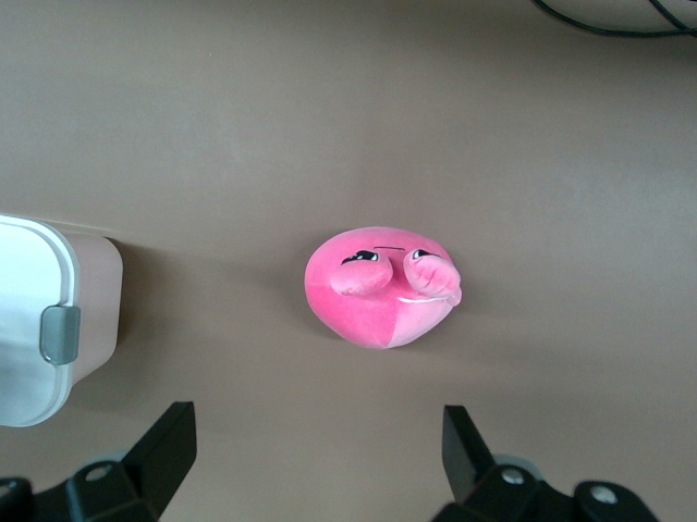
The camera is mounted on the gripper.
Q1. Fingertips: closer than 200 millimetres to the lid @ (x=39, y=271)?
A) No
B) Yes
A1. A)

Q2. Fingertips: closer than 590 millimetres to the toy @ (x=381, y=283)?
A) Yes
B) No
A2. A)

